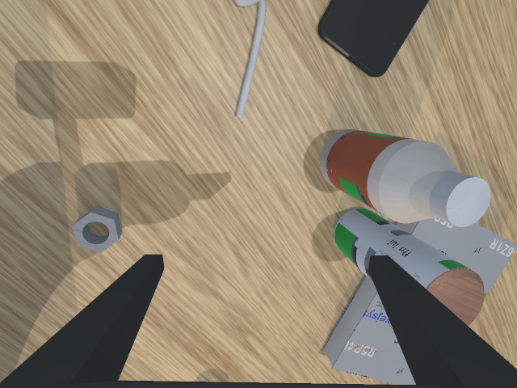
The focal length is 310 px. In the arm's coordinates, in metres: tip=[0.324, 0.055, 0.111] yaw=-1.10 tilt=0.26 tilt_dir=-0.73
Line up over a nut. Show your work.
Nut: pixel (92, 238)
Going straight down, the gripper lands at: (220, 172)
Error right in the picture ~ -0.113 m
Error up in the picture ~ -0.049 m
Picture right, in the arm's axes = (cos(yaw), sin(yaw)) = (cos(-1.10), sin(-1.10)) = (0.454, -0.891)
Picture up, in the arm's axes = (-sin(yaw), cos(yaw)) = (0.891, 0.454)
Move = error right * picture right + error up * picture up = -0.113 * (0.454, -0.891) + (-0.049) * (0.891, 0.454) = (-0.095, 0.078) m
Goal = tip + move = (0.324, 0.055) + (-0.095, 0.078) = (0.229, 0.133) m
Distance to move = sqrt((-0.095)**2 + 0.078**2) = 0.123 m
Lined up before the move (within 0.02 m)? 0.123 >= 0.02, so no
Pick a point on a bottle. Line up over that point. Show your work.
Bottle: pixel (403, 178)
Going straight down, the gripper lands at: (220, 172)
Error right in the picture ~ 0.106 m
Error up in the picture ~ 0.014 m
Picture right, in the arm's axes = (cos(yaw), sin(yaw)) = (cos(-1.10), sin(-1.10)) = (0.454, -0.891)
Picture up, in the arm's axes = (-sin(yaw), cos(yaw)) = (0.891, 0.454)
Move = error right * picture right + error up * picture up = 0.106 * (0.454, -0.891) + 0.014 * (0.891, 0.454) = (0.061, -0.088) m
Goal = tip + move = (0.324, 0.055) + (0.061, -0.088) = (0.385, -0.033) m
Distance to move = sqrt(0.061**2 + (-0.088)**2) = 0.107 m
Lined up before the move (within 0.02 m)? 0.107 >= 0.02, so no
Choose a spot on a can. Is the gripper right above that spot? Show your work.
Can: pixel (414, 256)
Going straight down, the gripper lands at: (220, 172)
Error right in the picture ~ 0.128 m
Error up in the picture ~ -0.047 m
Picture right, in the arm's axes = (cos(yaw), sin(yaw)) = (cos(-1.10), sin(-1.10)) = (0.454, -0.891)
Picture up, in the arm's axes = (-sin(yaw), cos(yaw)) = (0.891, 0.454)
Move = error right * picture right + error up * picture up = 0.128 * (0.454, -0.891) + (-0.047) * (0.891, 0.454) = (0.016, -0.135) m
Goal = tip + move = (0.324, 0.055) + (0.016, -0.135) = (0.340, -0.080) m
Distance to move = sqrt(0.016**2 + (-0.135)**2) = 0.136 m
Lined up (within 0.02 m)? 0.136 >= 0.02, so no
